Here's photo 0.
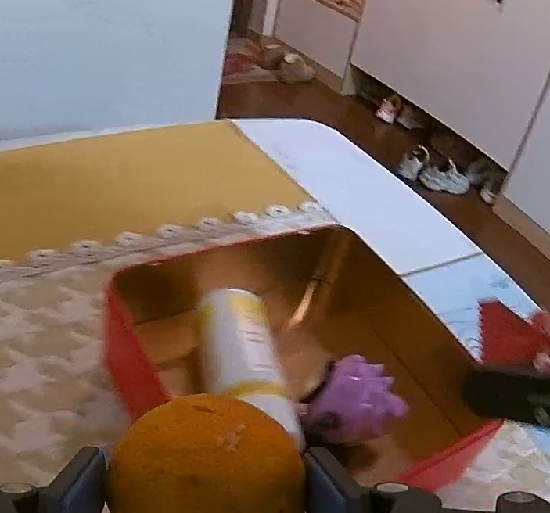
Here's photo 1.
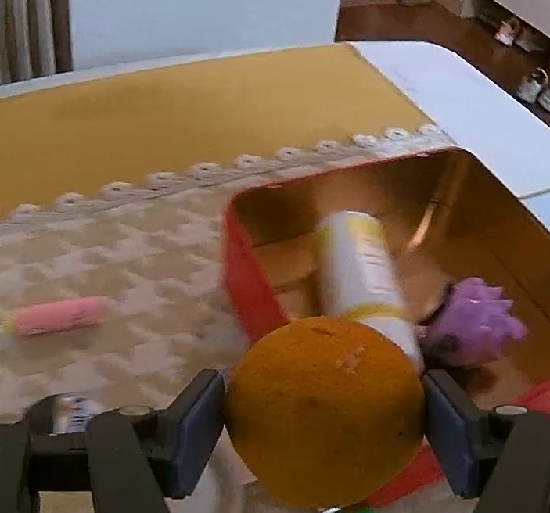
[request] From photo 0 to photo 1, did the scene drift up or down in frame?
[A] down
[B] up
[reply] B
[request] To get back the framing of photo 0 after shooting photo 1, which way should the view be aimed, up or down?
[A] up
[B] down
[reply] A
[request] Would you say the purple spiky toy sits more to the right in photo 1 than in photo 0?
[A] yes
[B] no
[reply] A
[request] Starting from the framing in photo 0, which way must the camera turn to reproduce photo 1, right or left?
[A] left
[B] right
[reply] A
